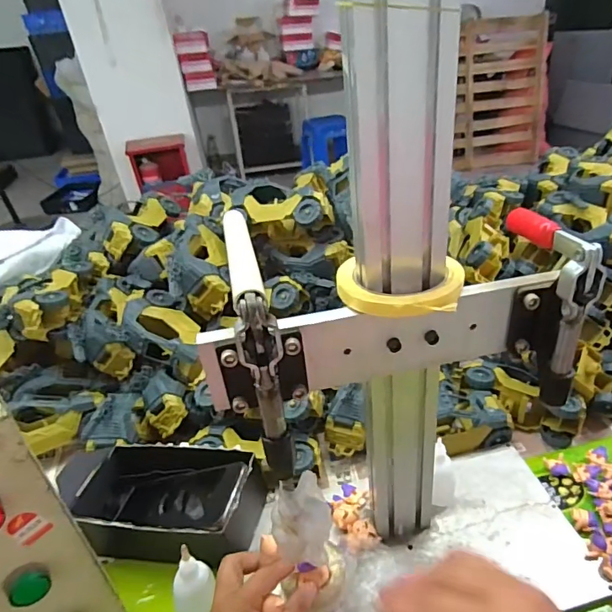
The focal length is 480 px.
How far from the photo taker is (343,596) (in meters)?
0.437

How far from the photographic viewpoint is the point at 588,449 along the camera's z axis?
1.846 ft

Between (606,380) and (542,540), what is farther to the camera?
(606,380)

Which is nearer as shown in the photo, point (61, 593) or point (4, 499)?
point (4, 499)

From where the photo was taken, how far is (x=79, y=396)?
67.8 cm

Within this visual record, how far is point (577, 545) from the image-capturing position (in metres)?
0.460

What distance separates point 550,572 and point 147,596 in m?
0.410

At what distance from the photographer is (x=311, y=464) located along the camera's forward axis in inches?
21.74

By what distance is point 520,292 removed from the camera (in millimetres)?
350

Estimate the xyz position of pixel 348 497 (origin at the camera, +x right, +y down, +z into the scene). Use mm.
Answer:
(51, 221, 533)

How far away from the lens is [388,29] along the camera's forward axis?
0.874 feet

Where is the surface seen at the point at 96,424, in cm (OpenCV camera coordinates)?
(-24.9, 14.6, 59.8)

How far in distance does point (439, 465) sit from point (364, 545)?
0.376ft

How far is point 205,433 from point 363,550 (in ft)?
0.805

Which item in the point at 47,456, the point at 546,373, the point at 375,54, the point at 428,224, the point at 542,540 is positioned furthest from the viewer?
the point at 47,456

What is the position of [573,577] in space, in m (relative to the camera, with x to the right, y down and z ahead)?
(0.267, 0.270, 0.434)

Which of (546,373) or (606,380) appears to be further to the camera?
(606,380)

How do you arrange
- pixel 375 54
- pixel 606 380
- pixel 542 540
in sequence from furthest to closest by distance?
pixel 606 380 > pixel 542 540 > pixel 375 54

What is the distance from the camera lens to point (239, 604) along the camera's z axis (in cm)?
37.3

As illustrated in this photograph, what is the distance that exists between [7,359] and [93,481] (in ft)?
0.821

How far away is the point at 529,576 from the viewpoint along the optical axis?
44.2cm

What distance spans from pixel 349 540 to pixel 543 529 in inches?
8.38

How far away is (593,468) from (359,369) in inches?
15.08
